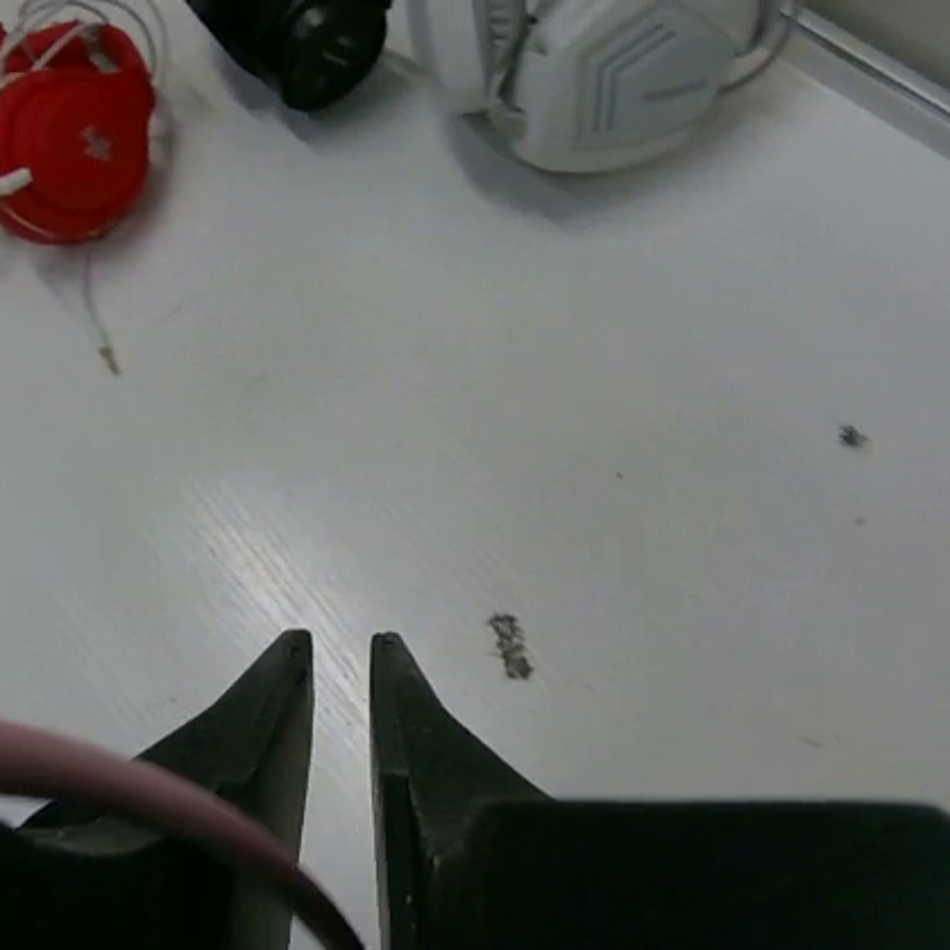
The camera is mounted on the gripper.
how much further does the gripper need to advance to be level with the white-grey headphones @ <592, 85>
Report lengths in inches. 12.2 in
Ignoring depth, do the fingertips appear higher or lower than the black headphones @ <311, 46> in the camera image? lower
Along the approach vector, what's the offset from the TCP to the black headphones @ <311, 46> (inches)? 15.1 in
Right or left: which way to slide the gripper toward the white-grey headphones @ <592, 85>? right
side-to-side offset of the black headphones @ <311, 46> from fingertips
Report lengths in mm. 27 mm to the left
